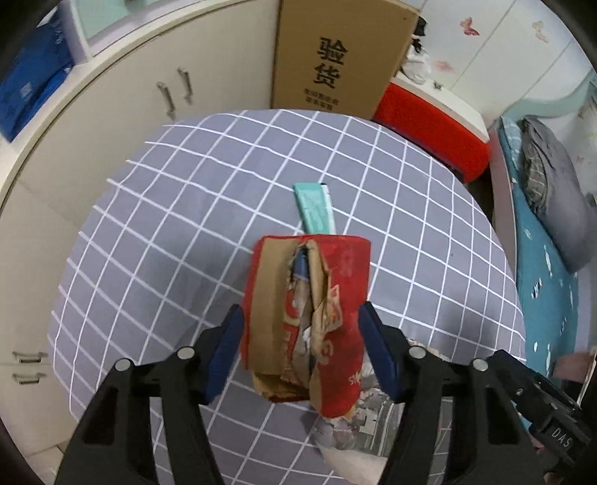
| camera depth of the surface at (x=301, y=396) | 5.0 inches |
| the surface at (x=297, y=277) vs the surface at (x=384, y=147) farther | the surface at (x=384, y=147) |
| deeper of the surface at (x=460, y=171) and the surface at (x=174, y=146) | the surface at (x=460, y=171) |
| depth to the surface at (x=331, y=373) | 4.9 inches |
